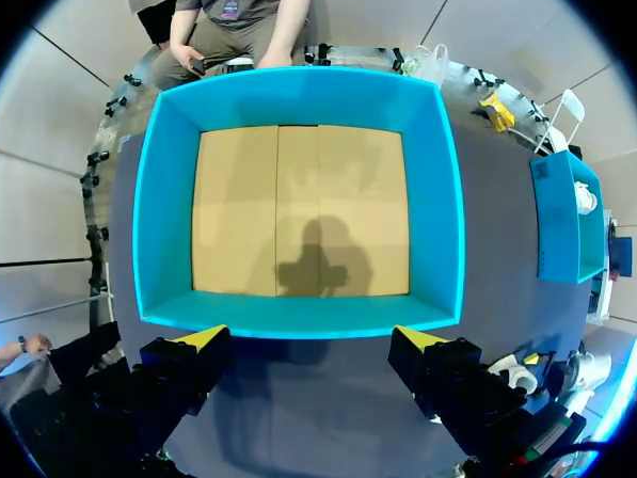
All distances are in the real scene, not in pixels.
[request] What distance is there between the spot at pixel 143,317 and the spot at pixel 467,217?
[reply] Going straight from the spot at pixel 143,317 to the spot at pixel 467,217 covers 20.9 inches.
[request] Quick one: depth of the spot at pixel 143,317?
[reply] The spot at pixel 143,317 is at a depth of 7.7 inches.
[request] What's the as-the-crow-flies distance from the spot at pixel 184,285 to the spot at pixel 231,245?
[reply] A straight line from the spot at pixel 184,285 to the spot at pixel 231,245 would be 4.0 inches long.
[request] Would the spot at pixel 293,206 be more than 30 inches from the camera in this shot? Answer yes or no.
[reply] no
